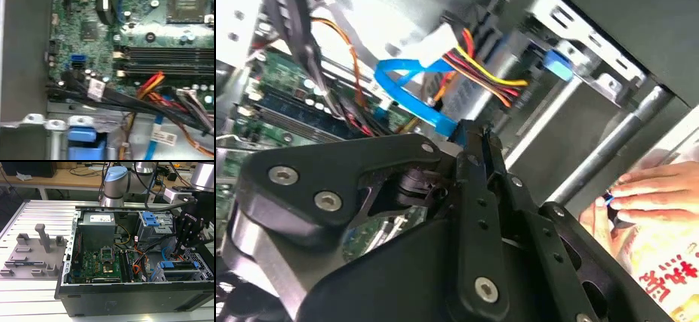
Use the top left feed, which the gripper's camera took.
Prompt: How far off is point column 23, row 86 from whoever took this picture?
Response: 24.4 cm

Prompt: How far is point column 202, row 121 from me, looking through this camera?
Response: 24.8 cm

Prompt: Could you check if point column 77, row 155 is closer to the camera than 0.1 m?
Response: No

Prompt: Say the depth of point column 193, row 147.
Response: 29.6 cm

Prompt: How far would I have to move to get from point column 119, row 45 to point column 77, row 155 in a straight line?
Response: 17.6 cm

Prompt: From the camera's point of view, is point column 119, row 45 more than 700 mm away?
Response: No

